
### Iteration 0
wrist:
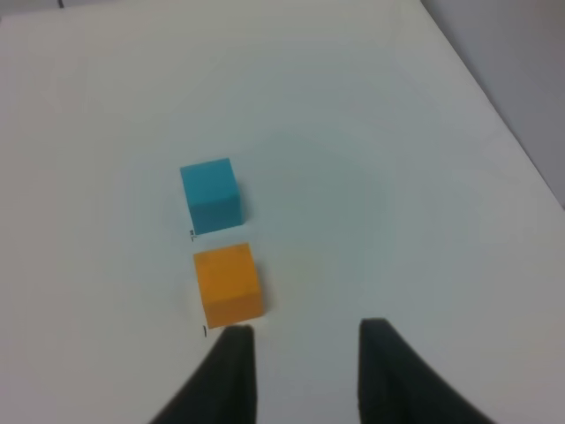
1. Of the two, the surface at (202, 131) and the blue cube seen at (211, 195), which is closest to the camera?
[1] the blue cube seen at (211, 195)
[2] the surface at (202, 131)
1

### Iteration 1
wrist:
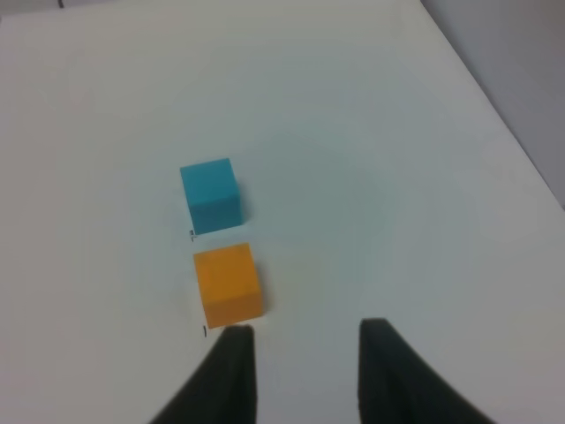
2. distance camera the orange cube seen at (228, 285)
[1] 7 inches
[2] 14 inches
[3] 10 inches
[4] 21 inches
2
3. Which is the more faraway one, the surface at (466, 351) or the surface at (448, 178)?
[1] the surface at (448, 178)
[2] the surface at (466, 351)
1
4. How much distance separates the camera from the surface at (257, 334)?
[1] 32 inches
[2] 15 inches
2

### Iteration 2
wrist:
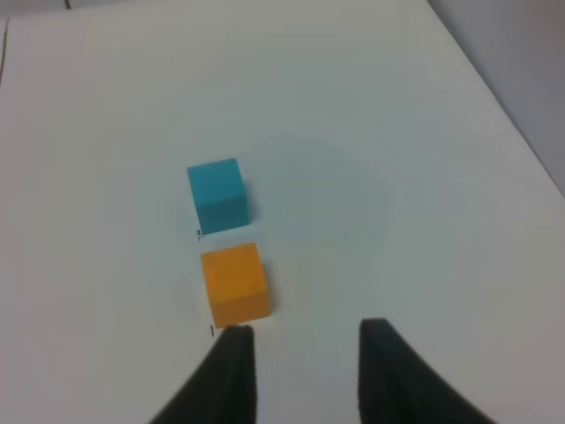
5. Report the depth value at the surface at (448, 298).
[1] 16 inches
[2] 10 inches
1
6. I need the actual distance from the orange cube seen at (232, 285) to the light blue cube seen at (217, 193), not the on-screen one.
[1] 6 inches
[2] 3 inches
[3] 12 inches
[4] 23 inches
2
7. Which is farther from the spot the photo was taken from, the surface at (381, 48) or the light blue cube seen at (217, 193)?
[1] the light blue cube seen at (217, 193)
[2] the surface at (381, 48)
2

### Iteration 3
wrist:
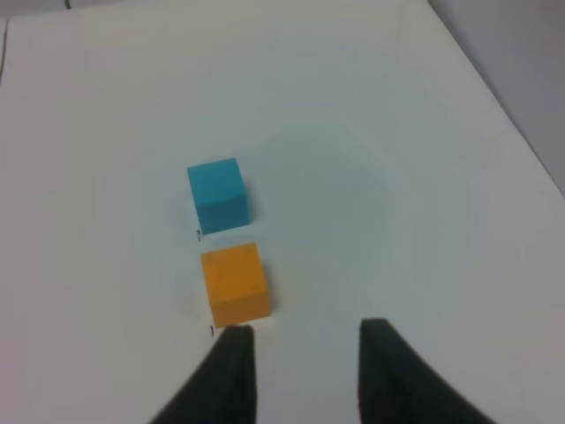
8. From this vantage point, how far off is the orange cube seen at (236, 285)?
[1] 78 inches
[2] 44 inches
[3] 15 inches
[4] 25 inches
3
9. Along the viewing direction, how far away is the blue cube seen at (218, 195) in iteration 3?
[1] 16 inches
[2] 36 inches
1
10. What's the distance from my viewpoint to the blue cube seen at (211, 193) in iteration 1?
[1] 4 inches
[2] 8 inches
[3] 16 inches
3
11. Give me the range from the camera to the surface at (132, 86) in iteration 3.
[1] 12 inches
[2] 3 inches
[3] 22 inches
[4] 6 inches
3
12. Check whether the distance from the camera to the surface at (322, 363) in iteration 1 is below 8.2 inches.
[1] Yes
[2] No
2
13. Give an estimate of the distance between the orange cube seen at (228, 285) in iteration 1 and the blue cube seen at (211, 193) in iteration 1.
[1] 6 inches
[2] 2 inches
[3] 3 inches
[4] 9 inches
3
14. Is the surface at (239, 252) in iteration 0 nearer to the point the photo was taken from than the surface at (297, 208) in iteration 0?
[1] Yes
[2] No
1
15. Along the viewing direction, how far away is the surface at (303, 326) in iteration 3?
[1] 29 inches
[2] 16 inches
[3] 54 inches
2
